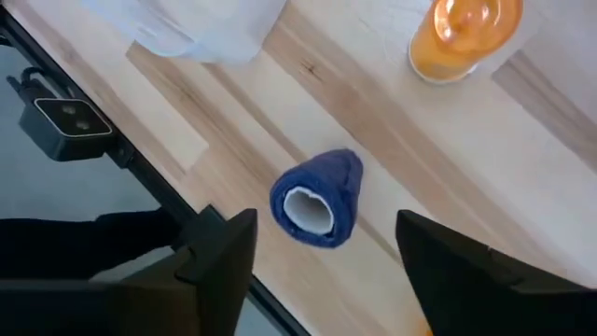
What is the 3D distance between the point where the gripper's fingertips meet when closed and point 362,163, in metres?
0.122

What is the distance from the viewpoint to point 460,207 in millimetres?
211

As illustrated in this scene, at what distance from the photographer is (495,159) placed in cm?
20.2

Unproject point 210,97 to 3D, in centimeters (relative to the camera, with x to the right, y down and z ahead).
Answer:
(-7.3, -5.9, 24.6)

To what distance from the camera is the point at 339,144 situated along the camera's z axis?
0.226 m

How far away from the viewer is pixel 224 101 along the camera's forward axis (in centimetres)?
24.3

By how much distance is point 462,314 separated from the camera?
69mm

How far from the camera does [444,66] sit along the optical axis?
0.546ft

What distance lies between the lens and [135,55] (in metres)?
0.258

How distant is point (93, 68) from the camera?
27.0cm

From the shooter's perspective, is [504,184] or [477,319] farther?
[504,184]

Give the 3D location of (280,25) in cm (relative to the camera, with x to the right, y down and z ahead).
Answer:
(-1.4, -10.7, 22.4)

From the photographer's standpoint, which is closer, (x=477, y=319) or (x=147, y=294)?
(x=147, y=294)

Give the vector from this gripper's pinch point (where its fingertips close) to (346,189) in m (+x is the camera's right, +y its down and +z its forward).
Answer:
(0.010, -0.010, 0.024)

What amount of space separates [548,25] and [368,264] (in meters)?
0.196

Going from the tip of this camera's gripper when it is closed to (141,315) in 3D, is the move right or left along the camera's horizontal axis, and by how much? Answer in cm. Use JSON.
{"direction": "left", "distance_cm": 3.3}

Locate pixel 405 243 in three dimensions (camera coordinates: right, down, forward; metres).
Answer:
(0.034, 0.024, 0.097)

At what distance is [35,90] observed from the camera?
0.828 ft

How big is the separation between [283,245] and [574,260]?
202 millimetres

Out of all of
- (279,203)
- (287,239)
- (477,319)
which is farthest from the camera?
(287,239)

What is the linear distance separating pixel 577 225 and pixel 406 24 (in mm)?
174

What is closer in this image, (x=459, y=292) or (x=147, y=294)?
(x=147, y=294)

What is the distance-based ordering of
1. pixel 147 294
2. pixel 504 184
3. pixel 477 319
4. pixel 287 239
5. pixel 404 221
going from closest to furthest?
pixel 147 294 → pixel 477 319 → pixel 404 221 → pixel 504 184 → pixel 287 239

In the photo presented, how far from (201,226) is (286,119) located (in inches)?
4.63

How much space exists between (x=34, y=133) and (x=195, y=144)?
11.5 centimetres

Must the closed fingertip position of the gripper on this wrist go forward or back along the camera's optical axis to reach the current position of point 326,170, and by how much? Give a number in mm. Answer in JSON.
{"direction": "forward", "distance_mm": 27}

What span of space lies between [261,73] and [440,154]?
0.473 ft
